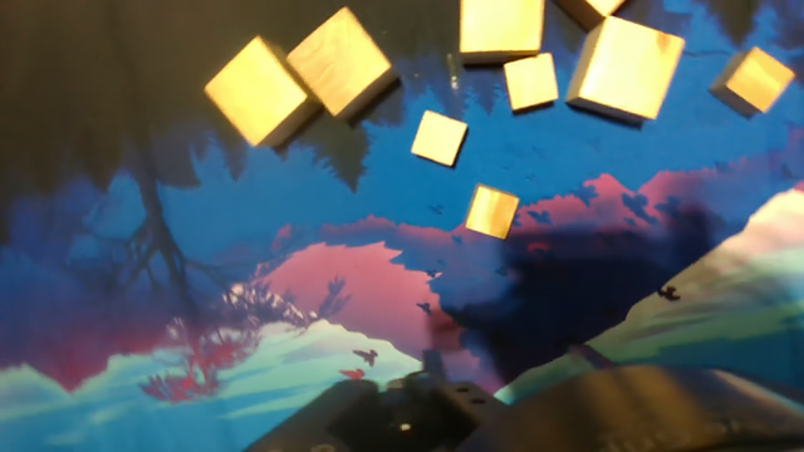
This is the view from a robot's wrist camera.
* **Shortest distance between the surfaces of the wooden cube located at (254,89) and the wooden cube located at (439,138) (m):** 0.07
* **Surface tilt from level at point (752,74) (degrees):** 2
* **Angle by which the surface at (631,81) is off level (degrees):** 1
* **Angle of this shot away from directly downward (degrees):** 11
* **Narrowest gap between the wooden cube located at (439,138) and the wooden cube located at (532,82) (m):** 0.03
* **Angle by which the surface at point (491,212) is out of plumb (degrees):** 87
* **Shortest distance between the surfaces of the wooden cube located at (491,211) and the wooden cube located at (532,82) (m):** 0.05
